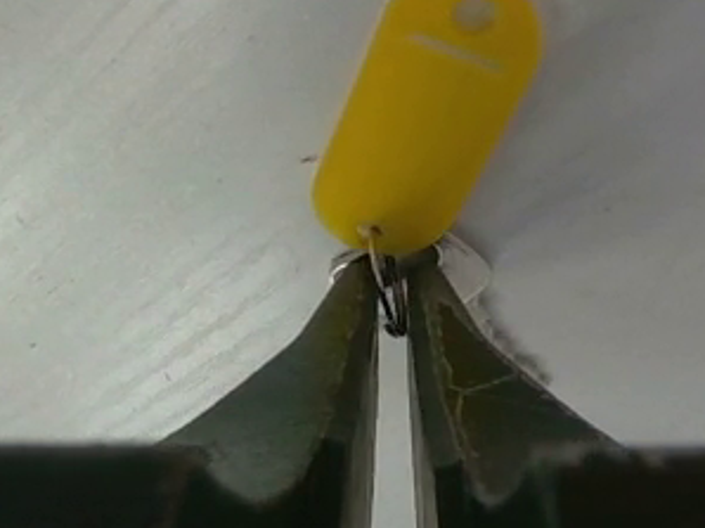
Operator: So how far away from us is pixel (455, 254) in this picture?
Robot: The depth is 14.7 centimetres.
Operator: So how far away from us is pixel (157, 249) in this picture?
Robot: The depth is 15.0 centimetres.
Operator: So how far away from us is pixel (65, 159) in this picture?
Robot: The depth is 13.7 centimetres.
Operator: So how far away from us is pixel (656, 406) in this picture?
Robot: The depth is 17.9 centimetres.
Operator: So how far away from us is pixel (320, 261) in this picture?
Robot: The depth is 15.2 centimetres.
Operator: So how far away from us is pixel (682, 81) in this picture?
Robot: The depth is 12.6 centimetres.
